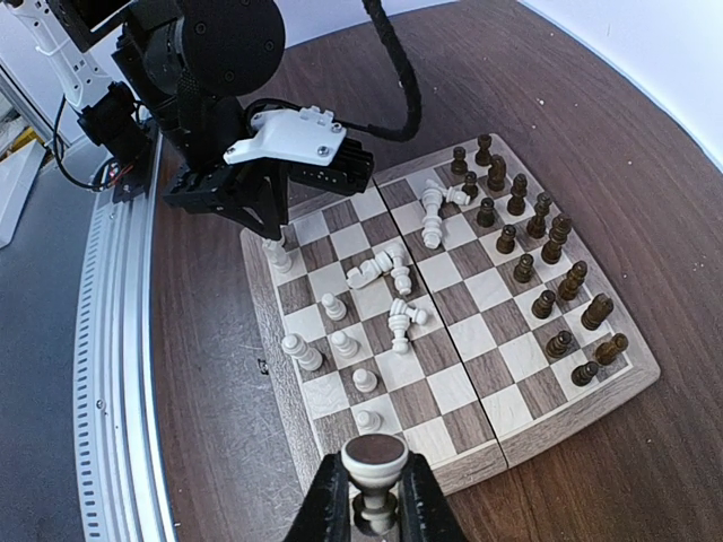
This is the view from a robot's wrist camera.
Find the depth of the spot at pixel x=559, y=69. Reply in plain English. -> 45.8 cm or so.
the spot at pixel x=552, y=328 or the spot at pixel x=646, y=61 nearer to camera
Reply in plain English. -> The spot at pixel x=552, y=328 is nearer.
depth from camera for the spot at pixel x=635, y=34
Reply in plain English. -> Roughly 40.2 cm.
What depth would a depth sensor at the camera report for the spot at pixel x=119, y=112? Reply in plain English. -> I'd say 44.1 cm.
Distance, the spot at pixel x=646, y=61 to the spot at pixel x=45, y=234? Reply in plain English. -> Straight line: 100.8 cm.
What's the camera depth reading for the spot at pixel x=542, y=134? Reply in plain English. -> 39.7 cm or so.
20 cm: is the spot at pixel x=45, y=234 farther than that from the camera? Write 1 for yes and 0 for no. -> 1
